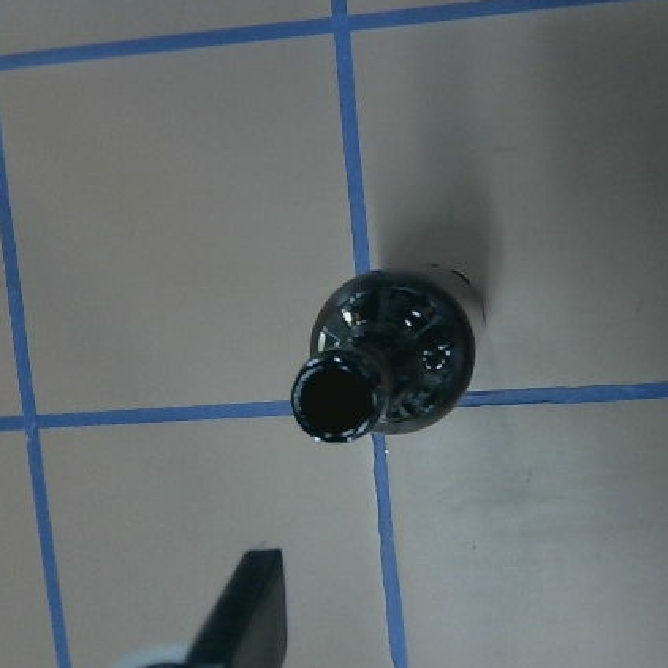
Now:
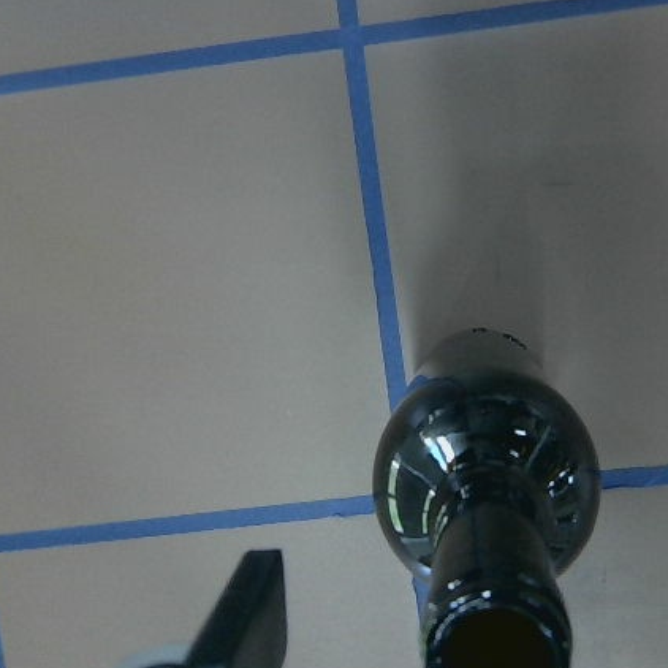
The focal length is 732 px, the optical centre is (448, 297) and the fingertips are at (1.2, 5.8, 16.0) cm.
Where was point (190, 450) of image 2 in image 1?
[203, 353]
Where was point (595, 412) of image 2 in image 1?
[524, 338]
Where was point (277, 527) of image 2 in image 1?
[267, 420]
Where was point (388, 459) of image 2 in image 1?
[319, 332]
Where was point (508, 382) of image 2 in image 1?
[421, 282]
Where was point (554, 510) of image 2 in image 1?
[430, 367]
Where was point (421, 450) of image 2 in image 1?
[342, 320]
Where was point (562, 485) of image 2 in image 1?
[441, 355]
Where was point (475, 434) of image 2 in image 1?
[382, 311]
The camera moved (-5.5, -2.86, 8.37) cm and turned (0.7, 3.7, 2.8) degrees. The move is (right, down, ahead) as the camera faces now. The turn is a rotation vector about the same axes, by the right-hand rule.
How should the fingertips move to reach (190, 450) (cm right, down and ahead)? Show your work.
Match in image 1: (203, 353)
Lens distortion: small
Corrected for the turn = (203, 353) rotated by (-0.7, -3.7, -2.8) degrees = (152, 377)
Disparity in y = 377 − 450 = -73 px
Pixels from centre = 377 − 297 = 80 px
Depth = (focal length × move down − pixels from centre × move ahead) ÷ disparity = (732 × (-2.86) − 80 × 8.37) ÷ (-73) = (-2093.52 − 669.6) ÷ (-73) = -2763.12 ÷ (-73) = 37.9 cm
Right of the camera = (x − centre x) × depth ÷ focal length = (190 − 448) × 37.9 ÷ 732 = -13.4 cm
Down from the camera = (y − centre y) × depth ÷ focal length = (450 − 297) × 37.9 ÷ 732 = 7.9 cm
Offset = (right, down, depth) − fingertips = (-13.4, 7.9, 37.9) − (1.2, 5.8, 16.0) = (-14.6, 2.1, 21.9) cm
Between the fingers? no
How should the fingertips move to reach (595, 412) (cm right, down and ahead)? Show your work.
Match in image 1: (524, 338)
Lens distortion: small
Corrected for the turn = (524, 338) rotated by (-0.7, -3.7, -2.8) degrees = (479, 344)
Disparity in x = 479 − 595 = -116 px
Pixels from centre = 479 − 448 = 31 px
Depth = (focal length × move right − pixels from centre × move ahead) ÷ disparity = (732 × (-5.5) − 31 × 8.37) ÷ (-116) = (-4026 − 259.47) ÷ (-116) = -4285.47 ÷ (-116) = 36.9 cm
Right of the camera = (x − centre x) × depth ÷ focal length = (595 − 448) × 36.9 ÷ 732 = 7.4 cm
Down from the camera = (y − centre y) × depth ÷ focal length = (412 − 297) × 36.9 ÷ 732 = 5.8 cm
Offset = (right, down, depth) − fingertips = (7.4, 5.8, 36.9) − (1.2, 5.8, 16.0) = (6.2, 0.0, 20.9) cm
Between the fingers? no
